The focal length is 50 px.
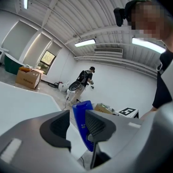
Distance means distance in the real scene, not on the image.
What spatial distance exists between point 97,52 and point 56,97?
2823 millimetres

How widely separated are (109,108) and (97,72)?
1.96m

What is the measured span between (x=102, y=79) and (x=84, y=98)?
1.36m

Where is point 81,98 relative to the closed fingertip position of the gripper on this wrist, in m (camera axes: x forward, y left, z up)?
(2.749, 0.284, -0.637)

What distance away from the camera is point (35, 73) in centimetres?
112.6

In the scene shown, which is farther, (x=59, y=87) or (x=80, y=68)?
(x=80, y=68)

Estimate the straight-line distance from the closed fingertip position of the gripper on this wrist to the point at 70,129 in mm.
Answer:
379

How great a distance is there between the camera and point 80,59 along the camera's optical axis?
337.6 centimetres

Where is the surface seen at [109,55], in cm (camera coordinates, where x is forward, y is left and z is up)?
(212.6, -109.2, 143.6)

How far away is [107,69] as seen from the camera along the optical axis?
262.7 cm

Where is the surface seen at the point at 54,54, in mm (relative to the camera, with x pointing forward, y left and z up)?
(2584, 2022, 2109)

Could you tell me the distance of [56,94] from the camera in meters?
2.10

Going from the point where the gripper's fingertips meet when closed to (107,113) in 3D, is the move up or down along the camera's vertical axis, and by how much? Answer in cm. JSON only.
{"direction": "down", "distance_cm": 67.5}

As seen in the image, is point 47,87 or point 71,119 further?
point 47,87

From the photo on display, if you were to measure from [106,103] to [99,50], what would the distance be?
96.53 inches

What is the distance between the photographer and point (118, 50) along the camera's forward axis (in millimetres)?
1644

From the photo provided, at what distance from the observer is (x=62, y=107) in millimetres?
1435

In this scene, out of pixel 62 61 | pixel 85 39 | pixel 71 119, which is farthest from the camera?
pixel 62 61

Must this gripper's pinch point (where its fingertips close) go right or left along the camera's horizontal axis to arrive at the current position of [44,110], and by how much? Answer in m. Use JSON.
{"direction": "left", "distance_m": 0.513}

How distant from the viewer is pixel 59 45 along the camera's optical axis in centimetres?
251.9

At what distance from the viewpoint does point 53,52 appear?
8.163 feet

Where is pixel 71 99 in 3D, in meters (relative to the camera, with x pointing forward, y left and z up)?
(2.338, 0.731, -0.617)

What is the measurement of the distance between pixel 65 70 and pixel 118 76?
3371mm

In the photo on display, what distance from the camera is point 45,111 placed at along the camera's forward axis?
484 millimetres

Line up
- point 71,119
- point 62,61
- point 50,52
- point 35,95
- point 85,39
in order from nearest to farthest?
point 35,95, point 71,119, point 85,39, point 50,52, point 62,61

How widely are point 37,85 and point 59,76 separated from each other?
2.15 metres

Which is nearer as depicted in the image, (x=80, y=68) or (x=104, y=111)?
(x=104, y=111)
